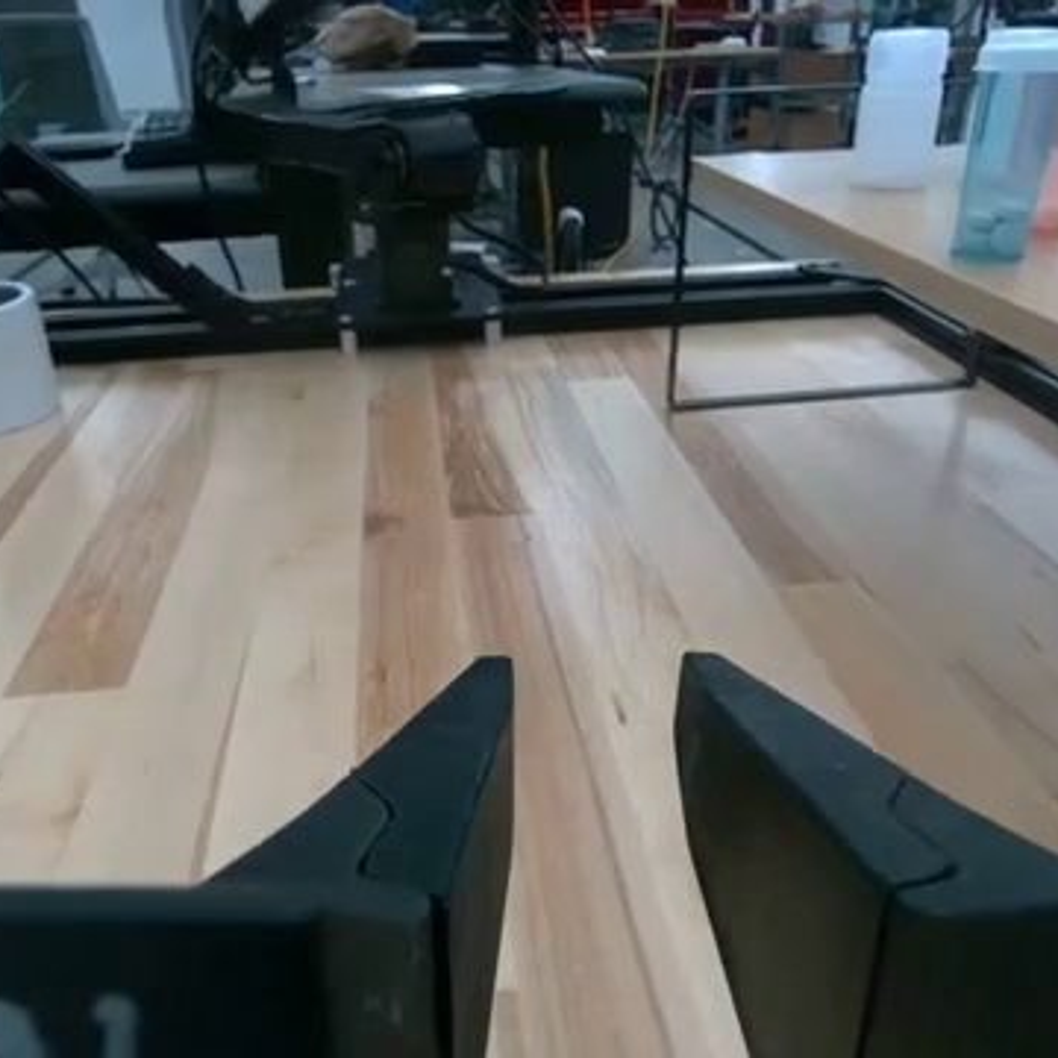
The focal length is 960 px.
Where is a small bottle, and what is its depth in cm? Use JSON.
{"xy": [1021, 69], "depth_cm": 28.2}
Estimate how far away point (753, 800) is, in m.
0.079
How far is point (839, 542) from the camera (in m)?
0.445
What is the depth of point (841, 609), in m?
0.396
